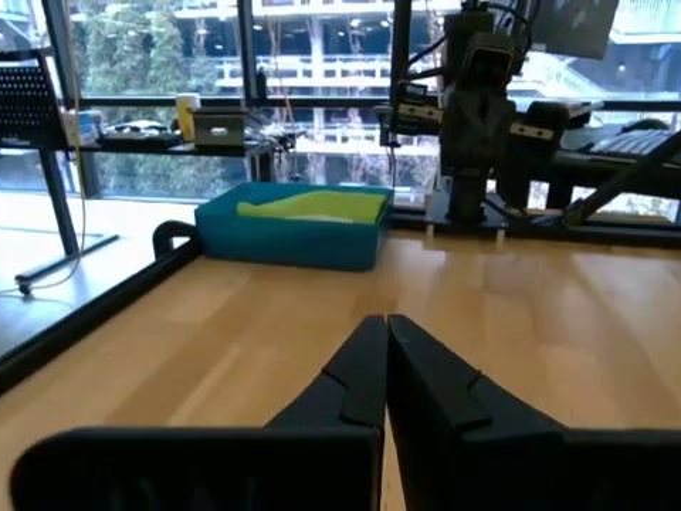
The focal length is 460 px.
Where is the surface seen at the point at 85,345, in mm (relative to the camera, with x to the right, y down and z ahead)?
(-241, 85, 434)

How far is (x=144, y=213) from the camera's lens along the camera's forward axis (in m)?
3.538

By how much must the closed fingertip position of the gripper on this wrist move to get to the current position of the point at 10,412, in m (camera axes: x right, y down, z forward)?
(-0.263, 0.099, 0.239)

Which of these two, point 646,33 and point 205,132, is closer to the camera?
point 205,132

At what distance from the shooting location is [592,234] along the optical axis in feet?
2.235

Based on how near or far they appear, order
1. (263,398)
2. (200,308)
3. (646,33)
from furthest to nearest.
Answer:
1. (646,33)
2. (200,308)
3. (263,398)

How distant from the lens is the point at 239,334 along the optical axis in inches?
17.77

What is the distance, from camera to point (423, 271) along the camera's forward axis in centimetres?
58.8

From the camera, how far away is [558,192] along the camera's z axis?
98.4 cm

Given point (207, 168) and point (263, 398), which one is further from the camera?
point (207, 168)

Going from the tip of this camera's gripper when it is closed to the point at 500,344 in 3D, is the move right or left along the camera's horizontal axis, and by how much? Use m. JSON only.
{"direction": "right", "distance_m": 0.140}

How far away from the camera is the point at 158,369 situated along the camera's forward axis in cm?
39.7

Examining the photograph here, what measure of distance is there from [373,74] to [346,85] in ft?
0.650

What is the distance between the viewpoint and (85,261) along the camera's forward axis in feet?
9.878

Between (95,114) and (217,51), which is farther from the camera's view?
(217,51)

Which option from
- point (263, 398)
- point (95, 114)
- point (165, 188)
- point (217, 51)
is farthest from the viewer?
point (165, 188)

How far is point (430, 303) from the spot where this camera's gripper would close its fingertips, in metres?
0.411

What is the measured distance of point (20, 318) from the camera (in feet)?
7.639

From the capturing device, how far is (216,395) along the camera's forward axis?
36.6 cm

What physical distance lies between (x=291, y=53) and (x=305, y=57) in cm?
10.5

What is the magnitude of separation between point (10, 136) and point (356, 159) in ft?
6.436

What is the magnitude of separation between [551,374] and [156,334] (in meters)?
0.367

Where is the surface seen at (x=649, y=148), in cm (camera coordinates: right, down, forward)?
(67.2, -23.3, 98.5)

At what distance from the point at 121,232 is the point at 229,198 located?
3.131 meters

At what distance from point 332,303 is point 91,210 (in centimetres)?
369.9

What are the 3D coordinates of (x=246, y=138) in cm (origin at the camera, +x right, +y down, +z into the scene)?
(-41.3, -51.3, 202.2)

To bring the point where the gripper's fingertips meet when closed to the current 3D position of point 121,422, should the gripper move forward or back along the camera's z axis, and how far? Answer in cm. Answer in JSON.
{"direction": "forward", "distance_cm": 22.9}
